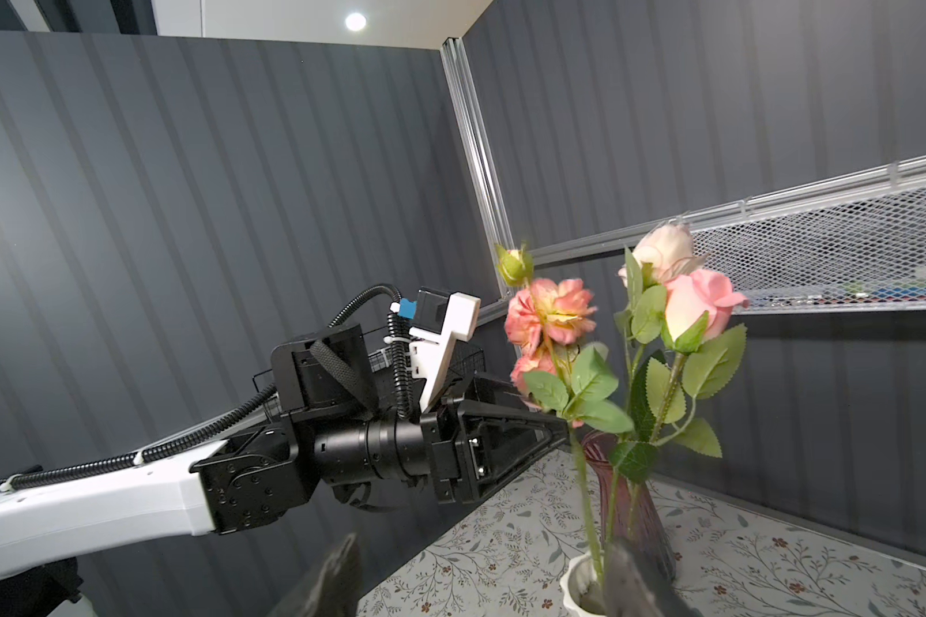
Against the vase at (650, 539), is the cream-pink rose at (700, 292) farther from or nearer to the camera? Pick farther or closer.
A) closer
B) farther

A)

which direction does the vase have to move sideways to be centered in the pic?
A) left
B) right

A)

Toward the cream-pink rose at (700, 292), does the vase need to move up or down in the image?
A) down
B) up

B)

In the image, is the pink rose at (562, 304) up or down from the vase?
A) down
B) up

B)

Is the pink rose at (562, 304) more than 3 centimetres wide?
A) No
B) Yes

B)

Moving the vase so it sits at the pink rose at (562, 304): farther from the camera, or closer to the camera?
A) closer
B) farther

A)

